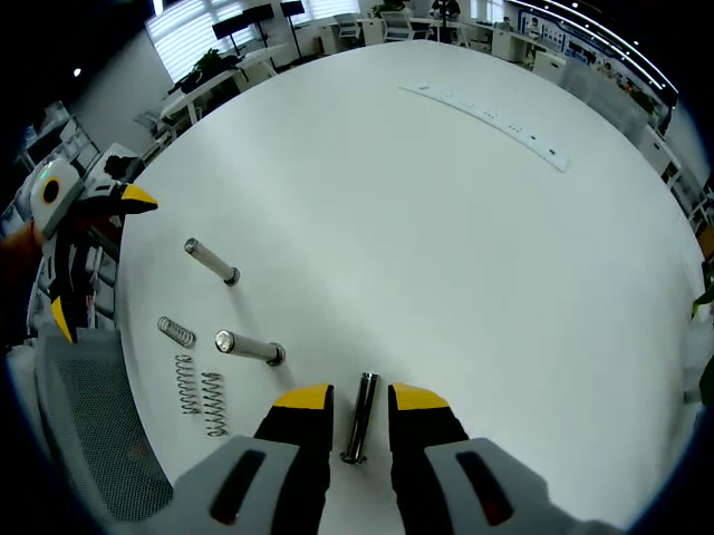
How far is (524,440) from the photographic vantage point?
0.330 ft

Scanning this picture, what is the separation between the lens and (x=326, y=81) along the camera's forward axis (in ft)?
1.202

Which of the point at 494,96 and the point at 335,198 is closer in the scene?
the point at 335,198

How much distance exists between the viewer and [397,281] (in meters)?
0.164

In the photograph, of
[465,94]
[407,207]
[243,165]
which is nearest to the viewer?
[407,207]

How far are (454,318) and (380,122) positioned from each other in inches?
10.04

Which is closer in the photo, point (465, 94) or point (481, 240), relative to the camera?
point (481, 240)

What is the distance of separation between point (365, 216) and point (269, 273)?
9.2cm

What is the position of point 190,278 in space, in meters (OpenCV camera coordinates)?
(-0.176, 0.002, 0.195)

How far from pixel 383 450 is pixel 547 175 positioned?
31.0cm

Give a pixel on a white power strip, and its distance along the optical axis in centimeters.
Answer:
(491, 116), 24.7 centimeters

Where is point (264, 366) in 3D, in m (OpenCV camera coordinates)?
(-0.069, 0.065, 0.150)

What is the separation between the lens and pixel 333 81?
14.19 inches

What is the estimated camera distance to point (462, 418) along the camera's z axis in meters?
0.119

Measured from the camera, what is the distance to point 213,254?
0.510 feet

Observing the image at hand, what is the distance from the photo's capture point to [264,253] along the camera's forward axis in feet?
0.626

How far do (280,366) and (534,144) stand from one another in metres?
0.383

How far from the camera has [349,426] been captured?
0.417 feet
